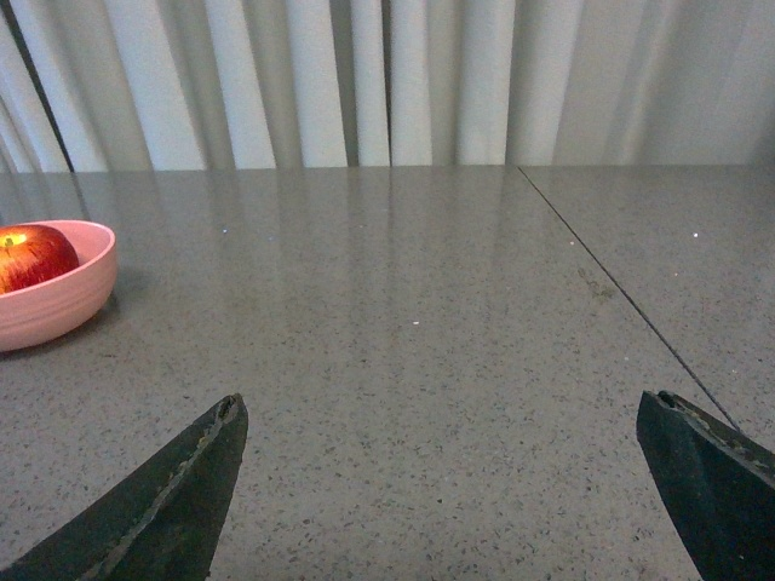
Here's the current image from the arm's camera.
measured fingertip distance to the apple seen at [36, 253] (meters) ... 0.336
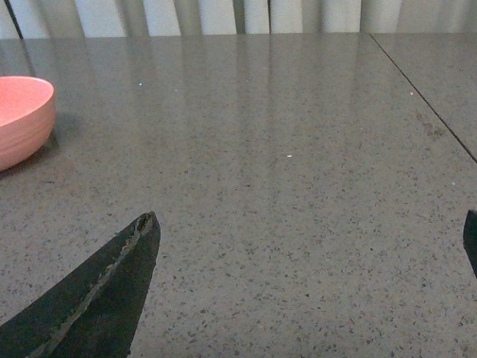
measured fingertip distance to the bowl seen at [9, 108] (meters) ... 0.403
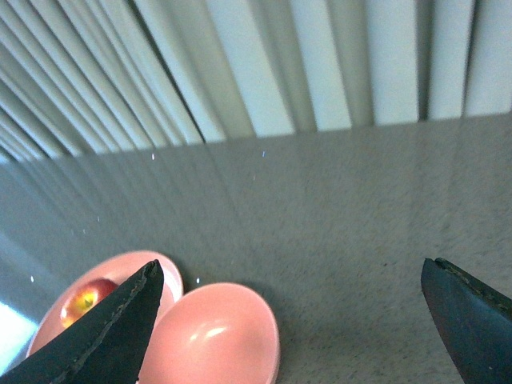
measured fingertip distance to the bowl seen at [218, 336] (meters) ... 0.283
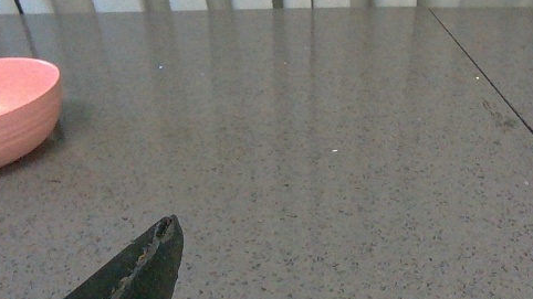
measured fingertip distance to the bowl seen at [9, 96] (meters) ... 0.403
